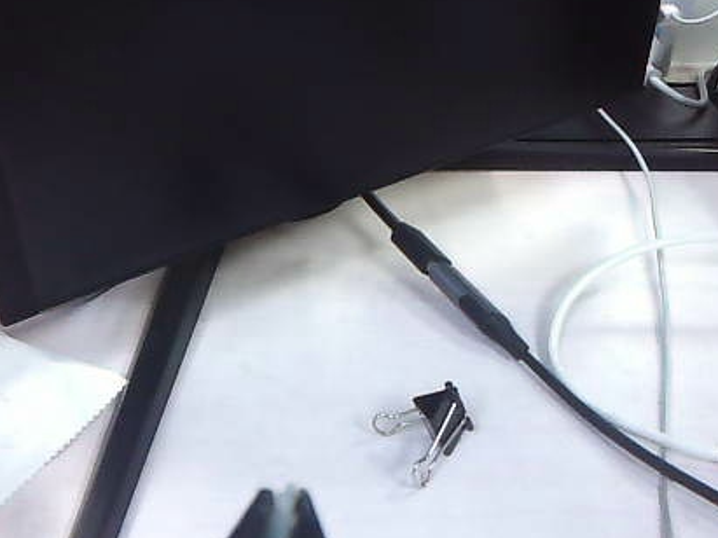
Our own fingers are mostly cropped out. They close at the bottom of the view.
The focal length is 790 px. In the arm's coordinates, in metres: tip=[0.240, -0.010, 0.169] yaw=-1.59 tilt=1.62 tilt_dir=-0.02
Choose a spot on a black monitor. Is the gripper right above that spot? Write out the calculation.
Black monitor: at (282, 23)
Going straight down, the gripper lands: below the picture
Error right in the picture ~ -0.024 m
Error up in the picture ~ 0.234 m
Picture right, in the arm's axes = (cos(yaw), sin(yaw)) = (cos(-1.59), sin(-1.59)) = (-0.019, -1.000)
Picture up, in the arm's axes = (-sin(yaw), cos(yaw)) = (1.000, -0.019)
Move = error right * picture right + error up * picture up = -0.024 * (-0.019, -1.000) + 0.234 * (1.000, -0.019) = (0.234, 0.020) m
Goal = tip + move = (0.240, -0.010) + (0.234, 0.020) = (0.474, 0.010) m
Distance to move = sqrt(0.234**2 + 0.020**2) = 0.235 m
Lined up (within 0.02 m)? 0.235 >= 0.02, so no
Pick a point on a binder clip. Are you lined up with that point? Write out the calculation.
Binder clip: at (446, 418)
Going straight down, the gripper lands: below the picture
Error right in the picture ~ 0.040 m
Error up in the picture ~ 0.162 m
Picture right, in the arm's axes = (cos(yaw), sin(yaw)) = (cos(-1.59), sin(-1.59)) = (-0.019, -1.000)
Picture up, in the arm's axes = (-sin(yaw), cos(yaw)) = (1.000, -0.019)
Move = error right * picture right + error up * picture up = 0.040 * (-0.019, -1.000) + 0.162 * (1.000, -0.019) = (0.161, -0.043) m
Goal = tip + move = (0.240, -0.010) + (0.161, -0.043) = (0.401, -0.053) m
Distance to move = sqrt(0.161**2 + (-0.043)**2) = 0.167 m
Lined up (within 0.02 m)? 0.167 >= 0.02, so no
